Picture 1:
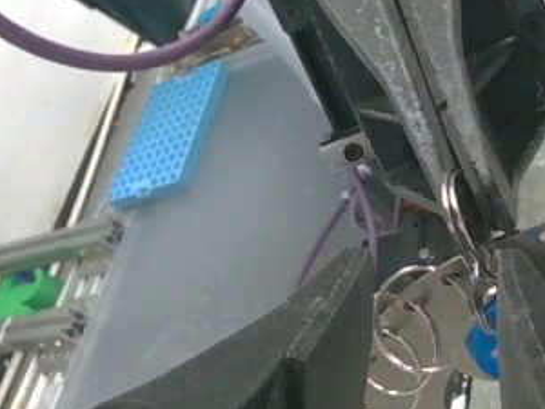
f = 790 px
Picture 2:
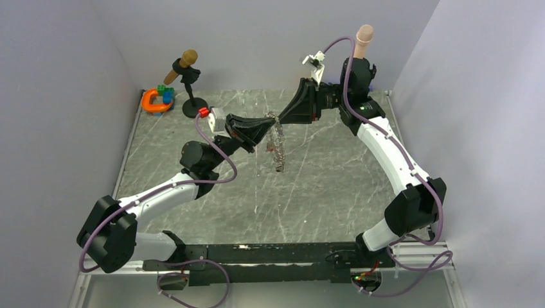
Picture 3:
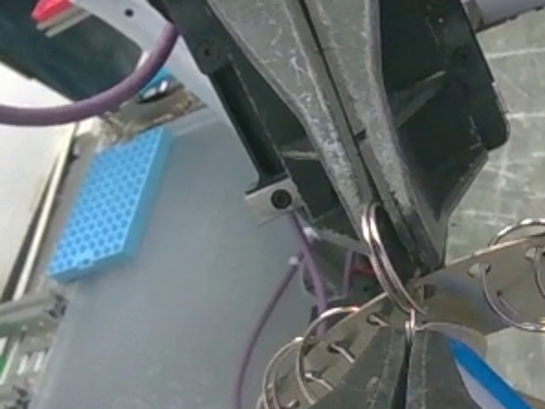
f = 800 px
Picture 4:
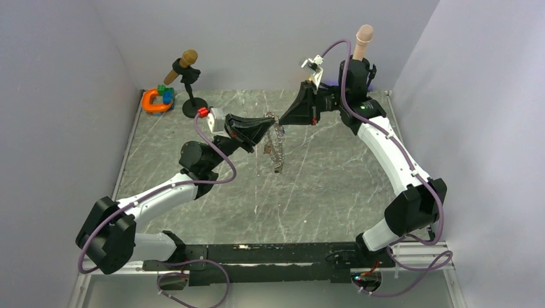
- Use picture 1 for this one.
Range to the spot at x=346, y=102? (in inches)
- 9.5 inches, roughly.
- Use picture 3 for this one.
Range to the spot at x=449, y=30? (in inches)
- Approximately 8.4 inches.
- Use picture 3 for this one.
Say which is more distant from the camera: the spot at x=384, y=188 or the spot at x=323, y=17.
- That's the spot at x=323, y=17.
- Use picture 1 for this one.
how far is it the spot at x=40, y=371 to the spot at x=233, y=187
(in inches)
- Straight line: 11.7 inches.
